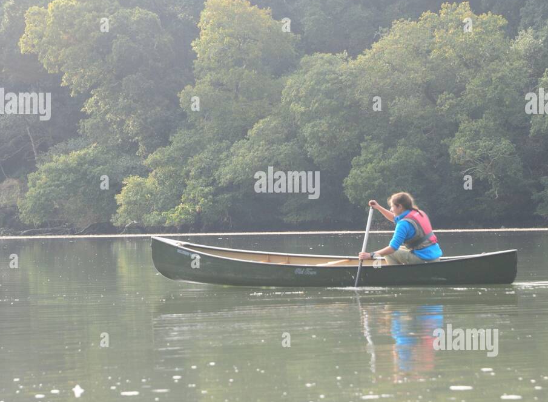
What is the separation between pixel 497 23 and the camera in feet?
139

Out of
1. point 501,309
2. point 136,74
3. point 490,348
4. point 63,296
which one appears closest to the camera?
point 490,348

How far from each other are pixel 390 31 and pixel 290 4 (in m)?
5.80

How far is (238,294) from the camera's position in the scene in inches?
667

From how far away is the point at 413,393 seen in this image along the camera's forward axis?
27.5ft

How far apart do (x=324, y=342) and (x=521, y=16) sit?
38055mm

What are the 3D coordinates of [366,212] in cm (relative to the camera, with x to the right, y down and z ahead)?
(371, 48, 4380)

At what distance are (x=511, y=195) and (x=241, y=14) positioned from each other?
45.5ft

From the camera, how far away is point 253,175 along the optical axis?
43.0 m

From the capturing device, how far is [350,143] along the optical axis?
42460mm

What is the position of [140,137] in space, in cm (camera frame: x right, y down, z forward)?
(-595, -281, 4848)

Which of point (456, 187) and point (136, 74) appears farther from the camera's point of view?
point (136, 74)

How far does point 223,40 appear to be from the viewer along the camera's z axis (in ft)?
151

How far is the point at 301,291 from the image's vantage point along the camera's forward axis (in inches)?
678

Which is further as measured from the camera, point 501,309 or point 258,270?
point 258,270

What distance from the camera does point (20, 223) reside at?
49822mm

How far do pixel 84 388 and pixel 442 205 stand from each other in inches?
1341

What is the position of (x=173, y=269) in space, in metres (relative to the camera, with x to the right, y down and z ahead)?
(-1.68, 1.15, 18.21)

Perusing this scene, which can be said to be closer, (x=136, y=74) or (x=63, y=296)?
(x=63, y=296)

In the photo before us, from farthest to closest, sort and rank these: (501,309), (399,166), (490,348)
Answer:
(399,166) > (501,309) > (490,348)

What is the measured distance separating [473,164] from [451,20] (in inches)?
241

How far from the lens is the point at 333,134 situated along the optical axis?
42127mm

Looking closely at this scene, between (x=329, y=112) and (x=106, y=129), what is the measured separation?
1230cm
